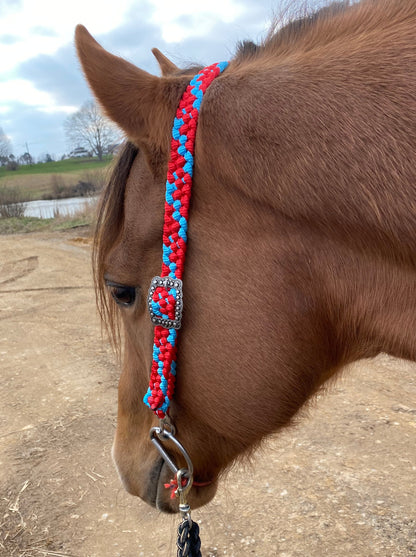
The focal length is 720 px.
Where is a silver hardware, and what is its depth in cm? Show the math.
Location: (165, 455)
Opposite edges: (158, 427), (190, 488)
Apparent span = sqrt((190 - 158)**2 + (488 - 427)**2) = 69 px
Physical span ~ 9.3 cm
Distance = focal length * physical span / apparent span = 720 * 9.3 / 69 = 97.0 cm
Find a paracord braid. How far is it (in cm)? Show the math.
Location: (176, 236)
Opposite edges: (155, 413), (197, 74)
Apparent span = sqrt((197 - 155)**2 + (413 - 74)**2) = 342 px
Physical span ~ 41.0 cm
Distance = focal length * physical span / apparent span = 720 * 41.0 / 342 = 86.3 cm
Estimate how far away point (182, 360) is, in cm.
91.0
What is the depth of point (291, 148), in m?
0.800
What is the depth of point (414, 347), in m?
0.796
